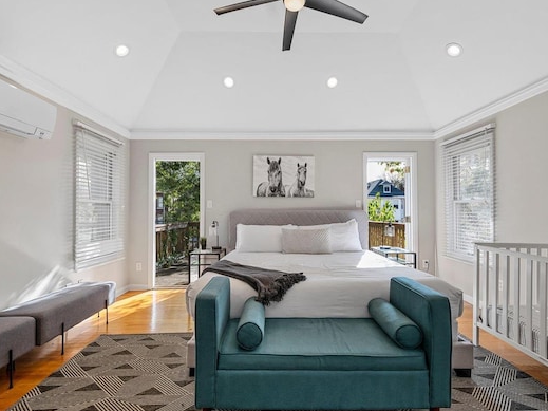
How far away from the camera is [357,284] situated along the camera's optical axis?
2480 mm

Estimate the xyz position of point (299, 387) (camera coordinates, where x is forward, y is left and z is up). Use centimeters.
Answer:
(176, -13, -95)

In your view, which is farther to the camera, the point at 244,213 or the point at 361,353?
the point at 244,213

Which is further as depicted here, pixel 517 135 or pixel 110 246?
pixel 110 246

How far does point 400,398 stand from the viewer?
5.82 ft

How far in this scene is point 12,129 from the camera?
2651mm

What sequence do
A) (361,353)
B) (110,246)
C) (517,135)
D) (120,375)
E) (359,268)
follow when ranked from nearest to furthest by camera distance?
1. (361,353)
2. (120,375)
3. (359,268)
4. (517,135)
5. (110,246)

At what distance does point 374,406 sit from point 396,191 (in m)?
11.1

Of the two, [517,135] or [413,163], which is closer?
[517,135]

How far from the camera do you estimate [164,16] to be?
3.44m

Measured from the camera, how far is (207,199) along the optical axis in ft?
16.8

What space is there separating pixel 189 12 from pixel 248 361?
3382 mm

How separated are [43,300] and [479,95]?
189 inches

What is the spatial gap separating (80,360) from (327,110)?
406 cm

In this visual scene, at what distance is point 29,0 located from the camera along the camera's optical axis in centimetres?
252

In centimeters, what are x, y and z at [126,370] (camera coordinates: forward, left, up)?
(253, 113, -125)

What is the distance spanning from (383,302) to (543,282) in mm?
1034

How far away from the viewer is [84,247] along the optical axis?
3.81 metres

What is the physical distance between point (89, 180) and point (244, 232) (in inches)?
78.0

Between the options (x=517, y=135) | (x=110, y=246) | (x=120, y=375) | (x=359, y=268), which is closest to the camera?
(x=120, y=375)

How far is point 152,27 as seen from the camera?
348 cm

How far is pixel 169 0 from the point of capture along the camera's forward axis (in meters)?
3.31

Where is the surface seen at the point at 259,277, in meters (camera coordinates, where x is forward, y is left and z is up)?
(2.58, 0.11, -0.55)
